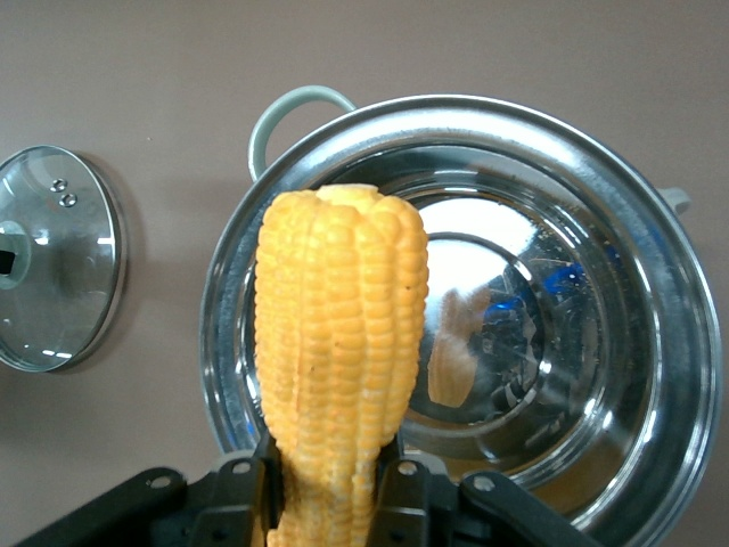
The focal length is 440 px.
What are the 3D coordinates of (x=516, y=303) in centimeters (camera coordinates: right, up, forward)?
(9.4, -1.8, 27.8)

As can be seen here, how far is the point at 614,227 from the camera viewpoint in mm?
185

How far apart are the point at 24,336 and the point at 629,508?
54.0 centimetres

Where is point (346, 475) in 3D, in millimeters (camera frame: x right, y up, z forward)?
(-6, -56, 123)

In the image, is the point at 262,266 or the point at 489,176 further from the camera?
the point at 489,176

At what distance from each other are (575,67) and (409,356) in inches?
11.32

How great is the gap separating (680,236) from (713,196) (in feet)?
0.509

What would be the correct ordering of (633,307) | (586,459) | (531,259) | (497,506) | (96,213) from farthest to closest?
(96,213) → (531,259) → (586,459) → (633,307) → (497,506)

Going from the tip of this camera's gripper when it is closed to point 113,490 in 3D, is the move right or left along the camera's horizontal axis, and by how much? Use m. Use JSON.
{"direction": "left", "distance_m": 0.050}

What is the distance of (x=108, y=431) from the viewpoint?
0.439 metres

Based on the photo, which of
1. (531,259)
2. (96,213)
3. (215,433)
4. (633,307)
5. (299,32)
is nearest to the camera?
(633,307)

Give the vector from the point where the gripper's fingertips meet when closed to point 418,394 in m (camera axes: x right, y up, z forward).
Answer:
(0.046, -0.021, 0.136)

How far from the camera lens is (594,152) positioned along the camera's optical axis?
0.589 ft

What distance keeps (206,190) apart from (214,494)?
35.0 cm

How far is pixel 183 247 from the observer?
417 mm

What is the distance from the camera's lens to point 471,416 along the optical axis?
0.939 ft

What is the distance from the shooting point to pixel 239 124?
40.1 centimetres

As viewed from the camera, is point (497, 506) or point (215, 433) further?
point (215, 433)

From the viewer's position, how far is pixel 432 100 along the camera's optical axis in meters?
0.202

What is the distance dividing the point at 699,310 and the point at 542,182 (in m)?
0.084

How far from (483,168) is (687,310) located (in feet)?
0.360

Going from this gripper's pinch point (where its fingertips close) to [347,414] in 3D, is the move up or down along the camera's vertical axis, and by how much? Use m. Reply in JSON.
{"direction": "up", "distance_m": 0.022}

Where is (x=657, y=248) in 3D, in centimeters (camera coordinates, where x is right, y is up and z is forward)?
(11.6, 1.0, 17.4)

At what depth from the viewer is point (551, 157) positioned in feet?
0.625

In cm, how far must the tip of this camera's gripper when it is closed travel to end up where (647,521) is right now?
12.5

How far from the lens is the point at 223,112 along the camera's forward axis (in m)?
0.408

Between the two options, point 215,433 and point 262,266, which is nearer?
point 262,266
